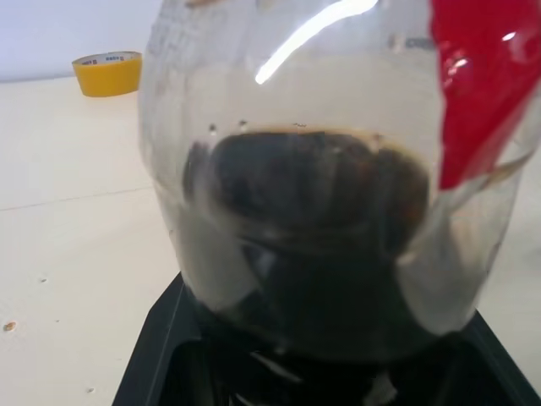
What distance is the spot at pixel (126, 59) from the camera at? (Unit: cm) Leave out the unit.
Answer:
40.9
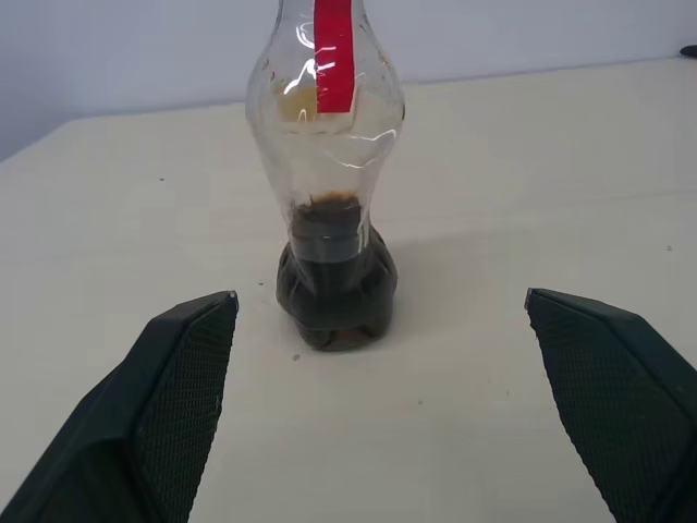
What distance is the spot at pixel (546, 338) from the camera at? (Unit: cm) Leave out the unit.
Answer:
9.4
